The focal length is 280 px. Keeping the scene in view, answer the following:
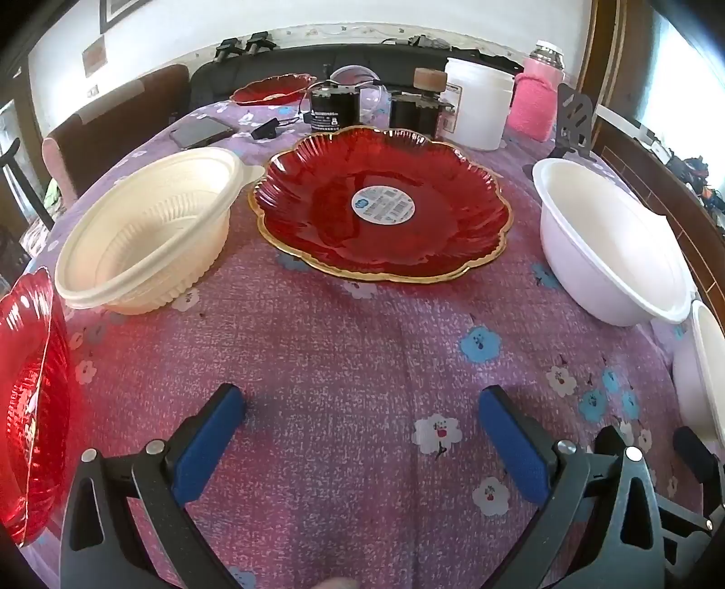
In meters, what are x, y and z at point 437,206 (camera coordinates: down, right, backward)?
(-0.069, 0.053, -0.183)

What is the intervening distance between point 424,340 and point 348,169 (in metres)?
0.147

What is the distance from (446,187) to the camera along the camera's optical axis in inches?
7.43

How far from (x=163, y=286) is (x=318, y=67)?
4.494 feet

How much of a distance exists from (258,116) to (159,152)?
0.520 feet

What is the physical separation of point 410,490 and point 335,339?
7.4 cm

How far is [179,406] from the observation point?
0.103m

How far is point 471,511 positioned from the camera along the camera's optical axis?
3.26 inches

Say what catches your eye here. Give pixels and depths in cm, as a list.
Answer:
- pink-sleeved flask (537, 102): 28.1 cm
- white tub (478, 102): 22.2 cm
- phone (202, 132): 30.0 cm
- purple floral tablecloth (345, 345): 12.6 cm

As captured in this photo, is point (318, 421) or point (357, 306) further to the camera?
point (357, 306)

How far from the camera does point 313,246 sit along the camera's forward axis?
14.3cm

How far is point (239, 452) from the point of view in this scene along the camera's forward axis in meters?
0.095

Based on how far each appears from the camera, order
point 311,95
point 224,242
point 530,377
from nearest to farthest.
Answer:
point 530,377 < point 224,242 < point 311,95

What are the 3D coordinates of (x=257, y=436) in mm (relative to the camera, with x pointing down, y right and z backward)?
(54, -43, -100)

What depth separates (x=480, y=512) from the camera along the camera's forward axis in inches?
3.24

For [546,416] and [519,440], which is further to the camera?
[546,416]

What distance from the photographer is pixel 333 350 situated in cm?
12.4

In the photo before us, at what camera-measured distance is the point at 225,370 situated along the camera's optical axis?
0.116 metres
